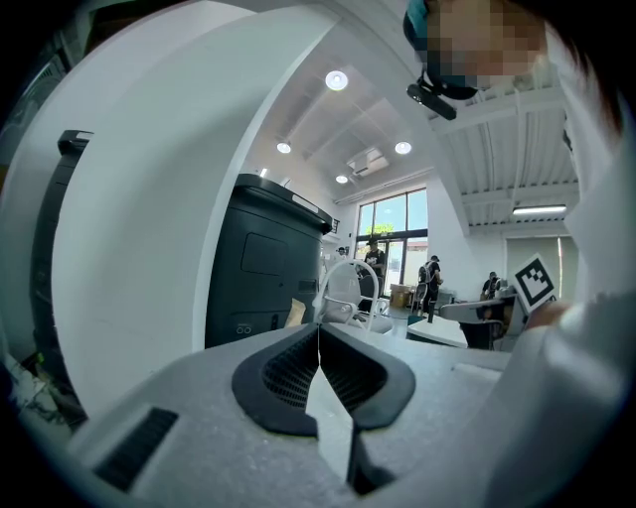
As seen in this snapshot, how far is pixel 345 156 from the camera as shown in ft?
16.719

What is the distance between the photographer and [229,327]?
399 millimetres

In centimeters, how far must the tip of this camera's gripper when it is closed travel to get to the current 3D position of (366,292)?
222.3

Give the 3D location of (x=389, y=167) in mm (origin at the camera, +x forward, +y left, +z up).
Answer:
(5092, -2780, 3233)

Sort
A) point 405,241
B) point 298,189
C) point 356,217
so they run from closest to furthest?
point 405,241, point 298,189, point 356,217

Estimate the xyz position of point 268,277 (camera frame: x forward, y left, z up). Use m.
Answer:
(0.498, 0.166, -0.093)

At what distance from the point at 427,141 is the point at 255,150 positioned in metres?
5.356

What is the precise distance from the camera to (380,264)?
2.851m

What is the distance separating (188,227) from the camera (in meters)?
0.131

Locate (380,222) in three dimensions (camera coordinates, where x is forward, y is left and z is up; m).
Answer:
(5.986, -2.627, 1.156)

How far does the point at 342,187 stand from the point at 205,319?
23.952 ft

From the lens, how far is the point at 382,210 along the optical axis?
5985 millimetres

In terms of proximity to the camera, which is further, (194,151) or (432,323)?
(432,323)

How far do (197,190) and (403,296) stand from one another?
16.472ft

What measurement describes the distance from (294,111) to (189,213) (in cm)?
550.2

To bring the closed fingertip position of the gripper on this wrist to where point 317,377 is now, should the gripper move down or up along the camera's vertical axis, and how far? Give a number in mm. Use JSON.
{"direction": "down", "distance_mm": 315}

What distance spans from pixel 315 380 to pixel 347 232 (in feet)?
22.134

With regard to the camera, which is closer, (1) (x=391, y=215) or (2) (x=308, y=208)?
(2) (x=308, y=208)

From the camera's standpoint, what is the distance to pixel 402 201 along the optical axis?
5317 millimetres

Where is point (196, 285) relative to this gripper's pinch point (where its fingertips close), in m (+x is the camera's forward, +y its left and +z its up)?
(0.027, 0.141, 0.015)

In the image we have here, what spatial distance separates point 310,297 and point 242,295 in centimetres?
31.5

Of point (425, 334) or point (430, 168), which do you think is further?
point (430, 168)

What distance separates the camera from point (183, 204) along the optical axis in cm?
12.7

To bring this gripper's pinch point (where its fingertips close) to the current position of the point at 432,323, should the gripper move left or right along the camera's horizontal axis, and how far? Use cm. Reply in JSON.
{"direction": "right", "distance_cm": 95.7}

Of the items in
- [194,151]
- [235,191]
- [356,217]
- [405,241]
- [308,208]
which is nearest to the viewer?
[194,151]

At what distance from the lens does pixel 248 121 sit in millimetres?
161

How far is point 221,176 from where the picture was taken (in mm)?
149
